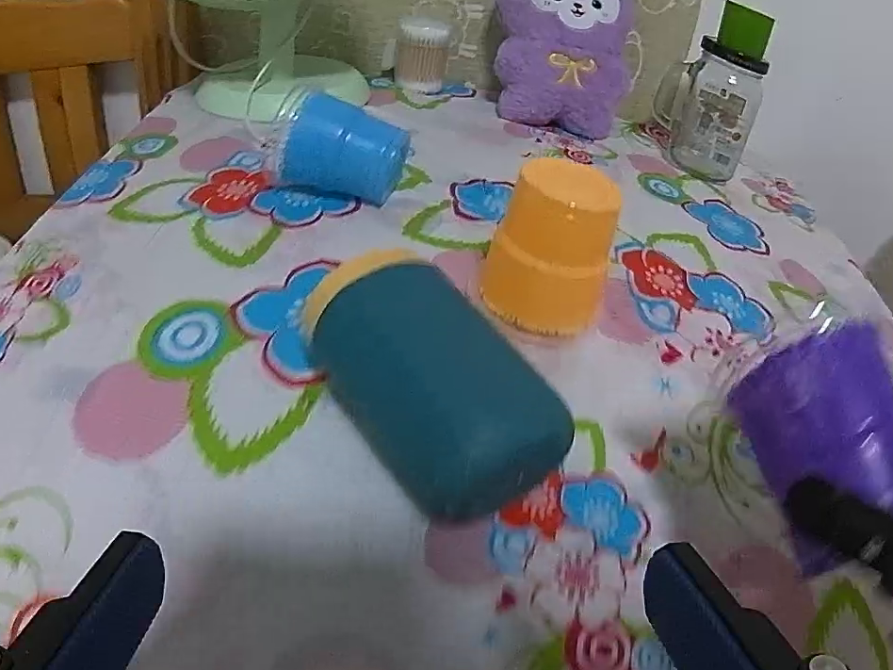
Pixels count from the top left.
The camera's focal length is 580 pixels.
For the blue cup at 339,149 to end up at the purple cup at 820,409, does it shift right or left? right
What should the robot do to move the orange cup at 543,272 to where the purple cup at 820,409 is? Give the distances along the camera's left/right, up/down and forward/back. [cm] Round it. 6 to the right, then 6 down, then 12 back
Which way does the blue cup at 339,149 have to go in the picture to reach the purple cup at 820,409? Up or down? down
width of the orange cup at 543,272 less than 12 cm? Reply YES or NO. YES.
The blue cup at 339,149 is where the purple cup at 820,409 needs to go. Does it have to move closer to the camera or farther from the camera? farther
